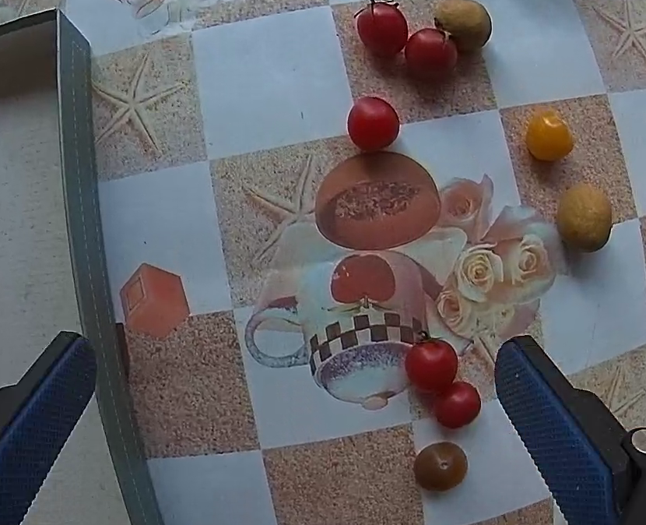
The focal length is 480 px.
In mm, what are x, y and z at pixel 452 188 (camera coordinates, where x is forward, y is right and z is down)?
(200, 56, -31)

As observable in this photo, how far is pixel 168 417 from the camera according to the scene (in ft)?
0.649

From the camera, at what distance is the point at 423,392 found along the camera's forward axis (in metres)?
0.200

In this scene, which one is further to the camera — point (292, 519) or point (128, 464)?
point (292, 519)

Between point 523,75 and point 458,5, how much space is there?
0.048 m

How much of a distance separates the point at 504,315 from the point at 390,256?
2.29 inches

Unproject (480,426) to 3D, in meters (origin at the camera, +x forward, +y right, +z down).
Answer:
(0.201, 0.071, 0.075)

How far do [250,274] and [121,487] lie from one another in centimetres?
10.3

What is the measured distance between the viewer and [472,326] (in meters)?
0.201

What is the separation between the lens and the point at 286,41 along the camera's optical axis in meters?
0.199

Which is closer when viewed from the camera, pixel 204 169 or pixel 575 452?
pixel 575 452

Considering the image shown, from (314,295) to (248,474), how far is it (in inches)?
3.40

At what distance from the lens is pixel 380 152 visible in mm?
200

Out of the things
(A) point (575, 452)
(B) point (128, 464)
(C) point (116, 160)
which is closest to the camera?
(A) point (575, 452)

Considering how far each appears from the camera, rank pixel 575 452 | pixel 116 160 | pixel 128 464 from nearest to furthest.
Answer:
pixel 575 452
pixel 128 464
pixel 116 160

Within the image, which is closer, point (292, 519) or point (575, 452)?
point (575, 452)

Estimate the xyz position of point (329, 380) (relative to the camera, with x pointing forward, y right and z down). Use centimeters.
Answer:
(20.0, 0.3, 5.0)

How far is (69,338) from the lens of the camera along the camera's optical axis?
0.100 metres

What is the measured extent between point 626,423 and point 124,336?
24.7 cm

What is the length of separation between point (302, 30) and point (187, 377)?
0.162 metres

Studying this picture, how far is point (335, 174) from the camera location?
19.9cm

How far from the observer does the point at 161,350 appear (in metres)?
0.197

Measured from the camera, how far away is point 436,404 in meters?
0.190
